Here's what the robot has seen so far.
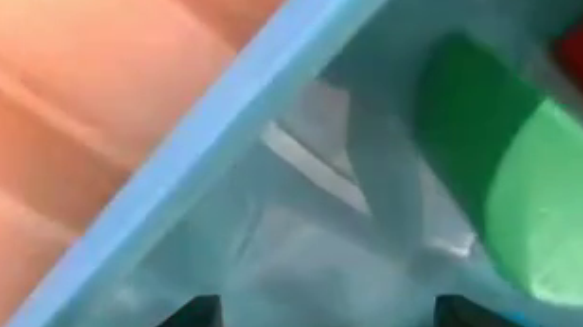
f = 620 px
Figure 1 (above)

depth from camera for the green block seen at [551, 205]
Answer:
8.5 cm
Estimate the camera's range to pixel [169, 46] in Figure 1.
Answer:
9.8 cm
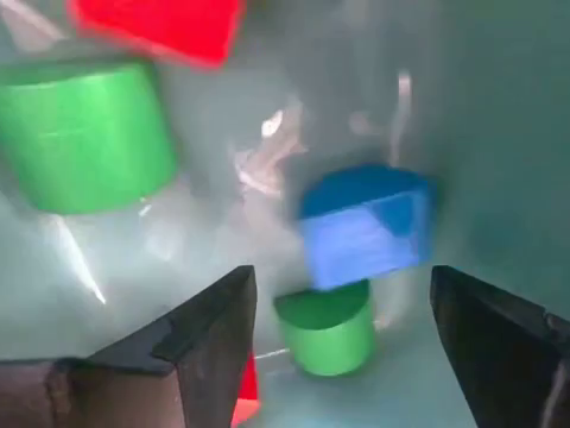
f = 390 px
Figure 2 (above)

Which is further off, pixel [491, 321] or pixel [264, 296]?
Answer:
pixel [264, 296]
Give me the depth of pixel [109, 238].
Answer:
12.8 cm
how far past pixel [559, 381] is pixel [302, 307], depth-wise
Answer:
9.2 cm
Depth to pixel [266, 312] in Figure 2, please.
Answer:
15.8 cm
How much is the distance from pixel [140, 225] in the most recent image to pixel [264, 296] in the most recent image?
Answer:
5.4 cm
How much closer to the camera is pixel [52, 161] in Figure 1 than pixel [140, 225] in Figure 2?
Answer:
2.3 cm
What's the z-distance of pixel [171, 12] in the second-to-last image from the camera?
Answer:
9.6 cm
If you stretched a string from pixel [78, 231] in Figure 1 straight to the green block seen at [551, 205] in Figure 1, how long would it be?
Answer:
8.0 cm
